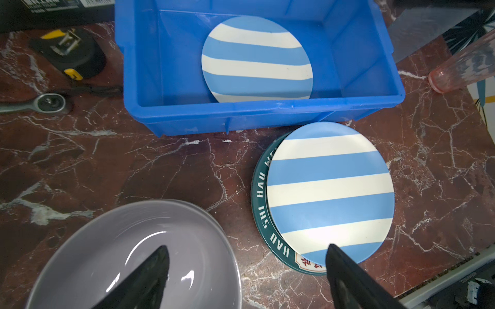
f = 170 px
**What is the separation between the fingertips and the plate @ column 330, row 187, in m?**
Approximately 0.23 metres.

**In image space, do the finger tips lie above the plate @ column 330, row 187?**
No.

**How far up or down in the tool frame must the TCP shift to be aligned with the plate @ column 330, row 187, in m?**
Down 0.08 metres.

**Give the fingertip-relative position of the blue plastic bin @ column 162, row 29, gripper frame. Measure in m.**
Left 0.14 metres; up 0.13 metres; forward 0.29 metres.

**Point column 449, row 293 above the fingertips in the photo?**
No.

